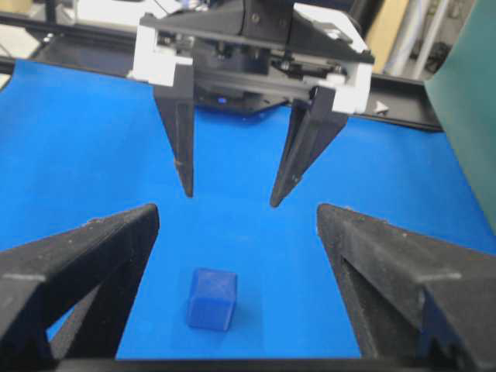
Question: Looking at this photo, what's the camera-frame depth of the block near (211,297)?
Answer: About 42.8 cm from the camera.

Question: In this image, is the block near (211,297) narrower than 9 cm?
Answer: yes

